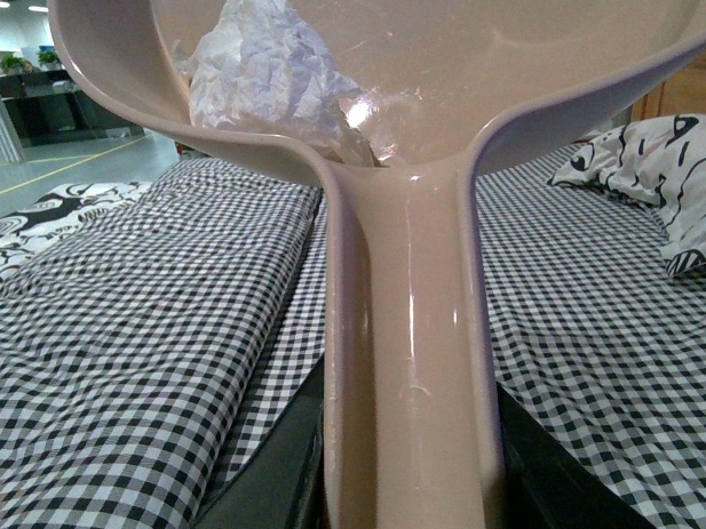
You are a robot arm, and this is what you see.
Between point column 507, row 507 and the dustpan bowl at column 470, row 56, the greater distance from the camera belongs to the dustpan bowl at column 470, row 56.
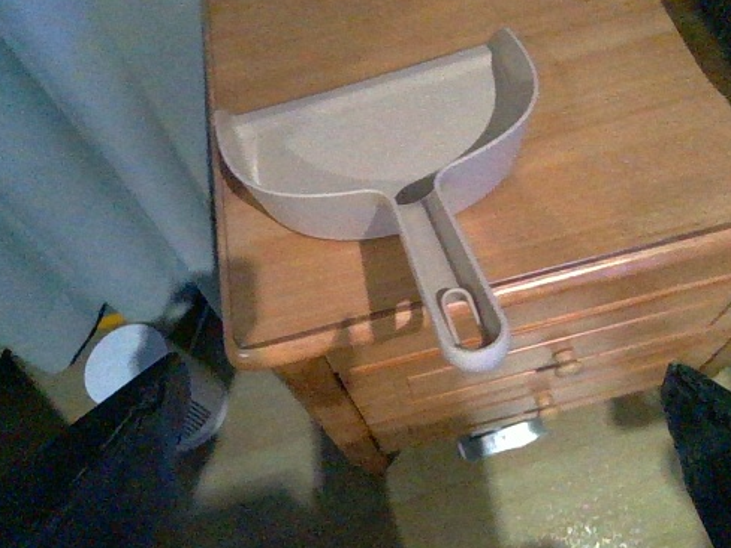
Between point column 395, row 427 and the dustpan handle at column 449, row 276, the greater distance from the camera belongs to point column 395, row 427.
